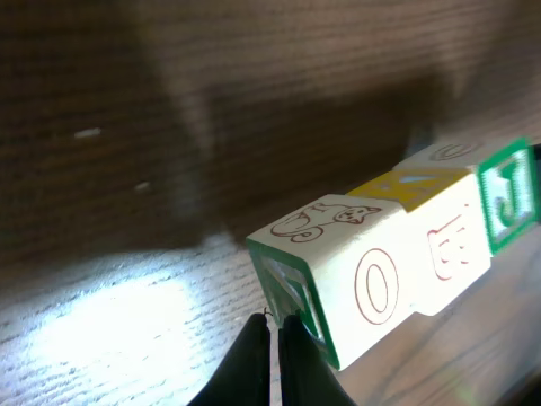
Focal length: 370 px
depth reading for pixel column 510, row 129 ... 18 centimetres.
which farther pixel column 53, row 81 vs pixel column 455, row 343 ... Pixel column 455, row 343.
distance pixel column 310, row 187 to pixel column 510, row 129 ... 12 centimetres.
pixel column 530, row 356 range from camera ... 32 centimetres.
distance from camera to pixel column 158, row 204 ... 10 centimetres.
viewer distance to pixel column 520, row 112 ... 18 centimetres.
